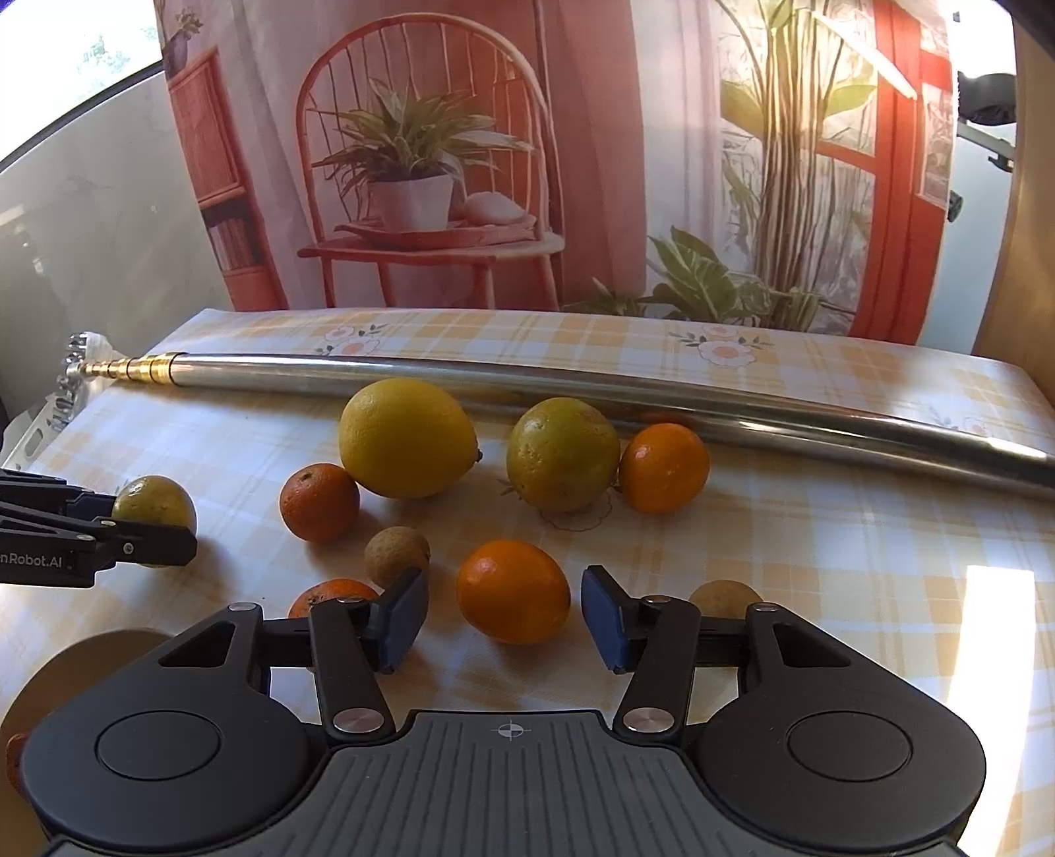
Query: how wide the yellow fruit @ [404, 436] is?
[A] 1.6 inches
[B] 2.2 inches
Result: B
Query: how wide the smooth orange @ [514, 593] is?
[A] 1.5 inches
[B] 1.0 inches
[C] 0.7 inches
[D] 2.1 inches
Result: A
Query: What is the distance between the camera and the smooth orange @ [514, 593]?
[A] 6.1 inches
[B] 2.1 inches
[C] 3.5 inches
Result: A
